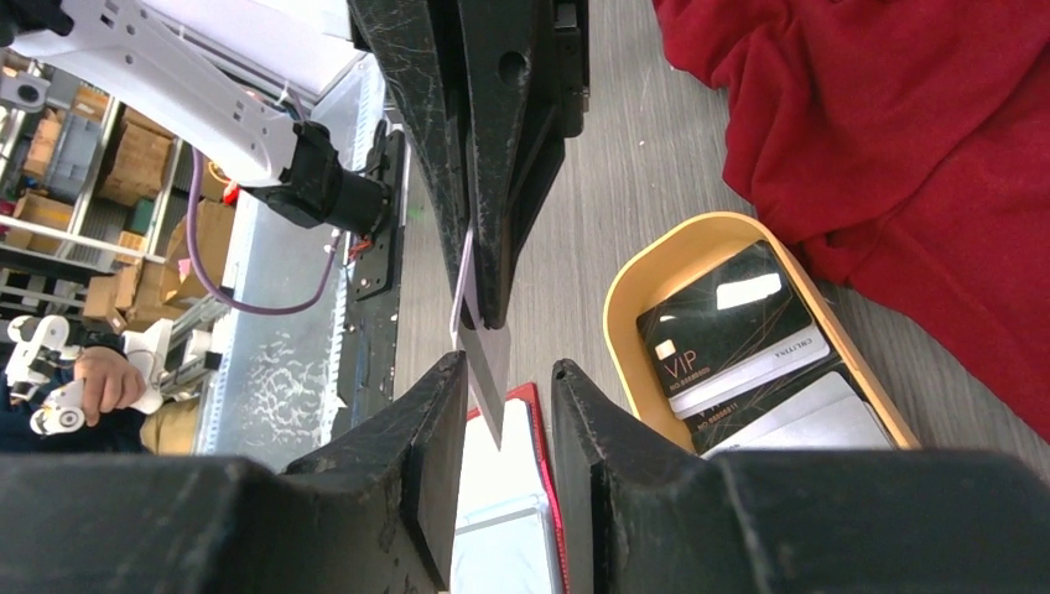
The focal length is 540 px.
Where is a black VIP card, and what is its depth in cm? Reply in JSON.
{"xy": [738, 314], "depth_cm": 28.0}
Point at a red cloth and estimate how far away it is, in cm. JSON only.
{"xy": [887, 135], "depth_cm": 24.6}
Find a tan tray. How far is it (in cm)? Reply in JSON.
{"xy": [712, 235], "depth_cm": 28.8}
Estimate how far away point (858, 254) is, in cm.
25.1
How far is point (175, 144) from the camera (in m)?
3.574
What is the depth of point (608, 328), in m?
0.301
